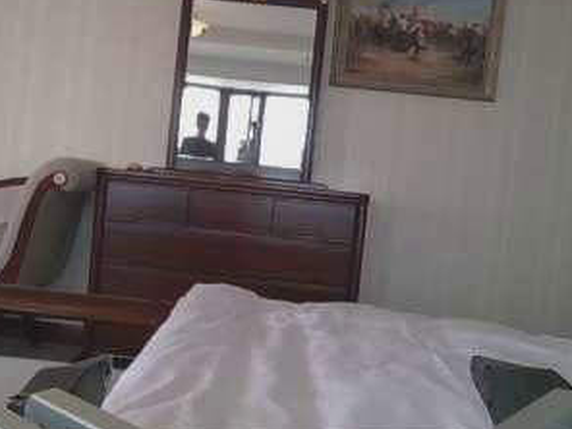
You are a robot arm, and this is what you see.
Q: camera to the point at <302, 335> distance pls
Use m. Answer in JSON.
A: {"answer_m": 1.368}
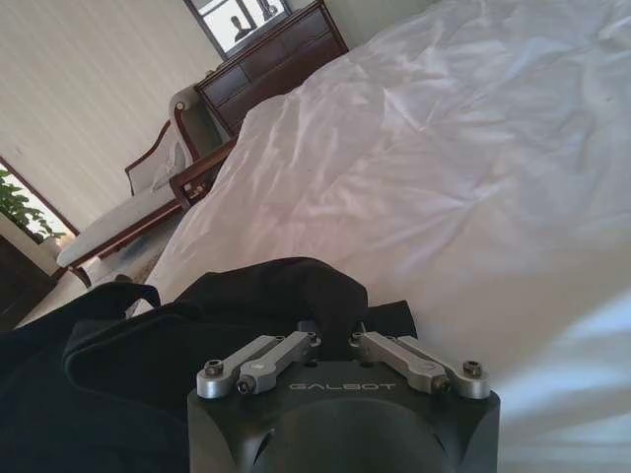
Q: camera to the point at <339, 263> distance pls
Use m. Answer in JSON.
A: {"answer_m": 0.397}
